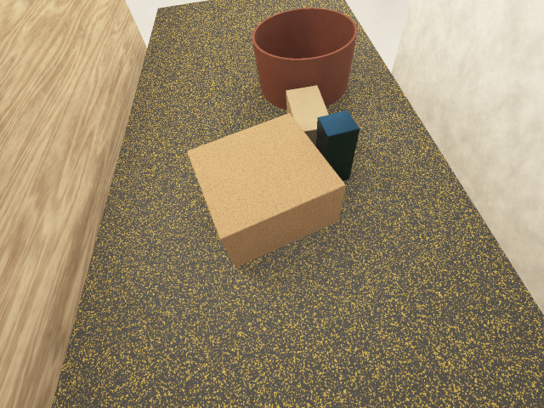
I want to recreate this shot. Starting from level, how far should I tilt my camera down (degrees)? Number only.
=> 56
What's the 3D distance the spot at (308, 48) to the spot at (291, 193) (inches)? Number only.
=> 19
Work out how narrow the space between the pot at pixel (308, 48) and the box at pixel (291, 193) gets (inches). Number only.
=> 5
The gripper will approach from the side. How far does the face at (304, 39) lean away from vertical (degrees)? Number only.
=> 2
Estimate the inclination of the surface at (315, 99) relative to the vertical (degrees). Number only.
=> 90
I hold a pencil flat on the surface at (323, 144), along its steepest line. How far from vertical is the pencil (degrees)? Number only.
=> 1
